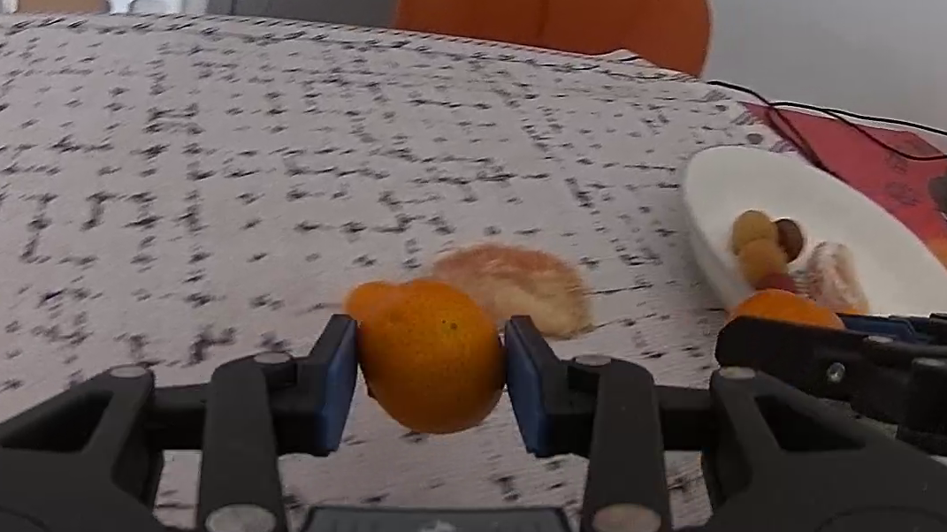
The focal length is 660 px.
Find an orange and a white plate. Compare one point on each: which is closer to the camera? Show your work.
Orange: pixel (429, 348), depth ≈ 13.2 cm
White plate: pixel (729, 180), depth ≈ 35.8 cm
Depths: 13.2 < 35.8
Answer: orange
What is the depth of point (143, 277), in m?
0.221
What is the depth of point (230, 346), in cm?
21.0
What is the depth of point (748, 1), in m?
1.110
